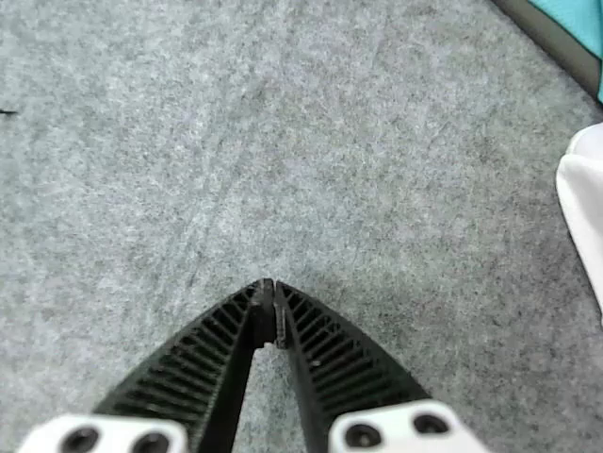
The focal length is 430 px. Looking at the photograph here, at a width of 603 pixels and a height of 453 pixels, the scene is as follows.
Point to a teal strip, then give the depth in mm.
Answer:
[575,23], 131 mm

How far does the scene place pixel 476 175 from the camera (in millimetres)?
130

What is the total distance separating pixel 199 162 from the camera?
14.0 cm

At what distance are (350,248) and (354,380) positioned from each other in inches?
1.99

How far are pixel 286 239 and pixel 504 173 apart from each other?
2.69 inches

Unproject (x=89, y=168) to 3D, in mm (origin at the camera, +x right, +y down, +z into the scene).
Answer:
(-67, -18, 143)

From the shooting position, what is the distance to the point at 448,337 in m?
0.122

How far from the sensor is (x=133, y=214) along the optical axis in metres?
0.139

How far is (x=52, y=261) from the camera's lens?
0.139 meters

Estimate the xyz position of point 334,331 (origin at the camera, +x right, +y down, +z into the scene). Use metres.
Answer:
(0.010, 0.026, 0.101)

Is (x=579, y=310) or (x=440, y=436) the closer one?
(x=440, y=436)

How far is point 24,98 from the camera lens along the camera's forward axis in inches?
5.86

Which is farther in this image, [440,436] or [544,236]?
[544,236]

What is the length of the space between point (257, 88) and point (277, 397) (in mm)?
98

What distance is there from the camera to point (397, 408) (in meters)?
0.076

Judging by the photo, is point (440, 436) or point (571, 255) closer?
point (440, 436)

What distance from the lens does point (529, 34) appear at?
0.136 meters

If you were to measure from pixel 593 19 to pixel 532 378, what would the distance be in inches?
4.28
